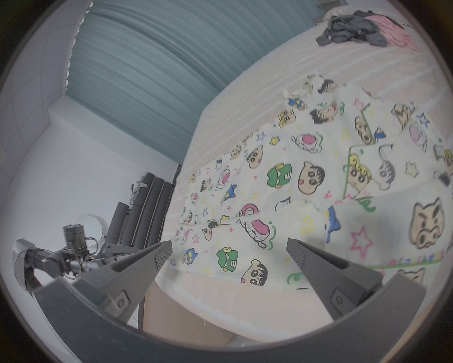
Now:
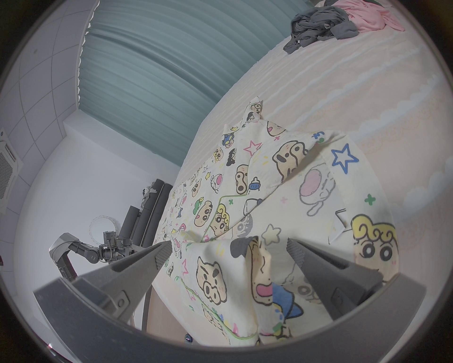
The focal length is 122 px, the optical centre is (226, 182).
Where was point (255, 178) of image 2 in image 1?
[378, 128]
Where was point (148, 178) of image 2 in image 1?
[138, 171]
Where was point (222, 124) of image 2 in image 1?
[256, 98]
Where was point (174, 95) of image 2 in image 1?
[173, 80]
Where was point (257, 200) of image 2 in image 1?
[390, 146]
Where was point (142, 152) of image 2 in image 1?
[131, 143]
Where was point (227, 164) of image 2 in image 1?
[316, 123]
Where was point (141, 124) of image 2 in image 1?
[133, 111]
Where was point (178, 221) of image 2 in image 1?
[230, 203]
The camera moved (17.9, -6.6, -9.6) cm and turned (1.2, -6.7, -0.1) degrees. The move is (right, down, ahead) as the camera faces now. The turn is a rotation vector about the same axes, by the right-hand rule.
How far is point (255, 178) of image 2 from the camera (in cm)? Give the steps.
Same point in image 1: (378, 128)
Lens distortion: too large to triangulate
Depth by eye: about 15.7 cm
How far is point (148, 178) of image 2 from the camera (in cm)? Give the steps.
Same point in image 1: (138, 171)
Lens distortion: too large to triangulate
Depth by eye: about 211.8 cm
